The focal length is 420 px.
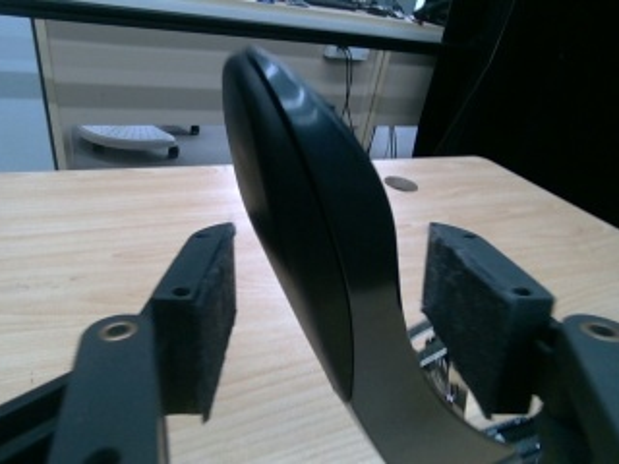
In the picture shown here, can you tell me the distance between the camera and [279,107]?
0.07 meters

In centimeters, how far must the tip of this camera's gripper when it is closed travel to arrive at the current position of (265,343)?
21.2

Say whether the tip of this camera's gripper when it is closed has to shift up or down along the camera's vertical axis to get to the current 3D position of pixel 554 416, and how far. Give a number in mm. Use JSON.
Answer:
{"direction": "down", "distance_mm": 23}

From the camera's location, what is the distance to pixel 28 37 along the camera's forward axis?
1099mm

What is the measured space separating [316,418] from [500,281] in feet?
0.71

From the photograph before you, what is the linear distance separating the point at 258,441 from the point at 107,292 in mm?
170

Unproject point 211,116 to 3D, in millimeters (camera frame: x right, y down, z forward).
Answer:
(-365, -428, 1543)

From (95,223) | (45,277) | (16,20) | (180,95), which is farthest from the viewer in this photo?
(180,95)

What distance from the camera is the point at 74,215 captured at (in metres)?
0.40

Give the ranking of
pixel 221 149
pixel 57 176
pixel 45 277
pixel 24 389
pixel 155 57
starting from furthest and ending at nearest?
pixel 221 149 > pixel 155 57 > pixel 57 176 > pixel 45 277 > pixel 24 389

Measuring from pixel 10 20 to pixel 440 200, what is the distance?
120.2 centimetres

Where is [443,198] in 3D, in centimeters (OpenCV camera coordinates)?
(18.4, -4.7, 58.9)

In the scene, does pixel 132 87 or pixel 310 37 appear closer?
pixel 310 37

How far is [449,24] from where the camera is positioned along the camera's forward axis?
4.698ft

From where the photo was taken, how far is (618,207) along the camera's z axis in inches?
49.80

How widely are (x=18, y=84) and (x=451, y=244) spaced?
1422 millimetres

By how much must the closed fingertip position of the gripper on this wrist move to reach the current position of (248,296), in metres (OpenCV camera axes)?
(-0.055, 0.047, 0.234)

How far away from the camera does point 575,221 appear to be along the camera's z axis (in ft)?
1.94

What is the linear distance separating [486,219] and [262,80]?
1.769ft

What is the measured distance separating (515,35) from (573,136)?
0.36 metres

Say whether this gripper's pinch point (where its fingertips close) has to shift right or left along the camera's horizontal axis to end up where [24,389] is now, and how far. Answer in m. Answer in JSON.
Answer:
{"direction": "left", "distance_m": 0.175}

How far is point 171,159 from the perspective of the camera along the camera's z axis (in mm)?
1898

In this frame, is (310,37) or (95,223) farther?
(310,37)

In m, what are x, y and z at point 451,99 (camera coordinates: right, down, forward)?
(0.503, -0.472, 1.518)

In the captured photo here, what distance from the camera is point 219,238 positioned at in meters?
0.09

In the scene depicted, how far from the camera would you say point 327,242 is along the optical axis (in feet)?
0.24
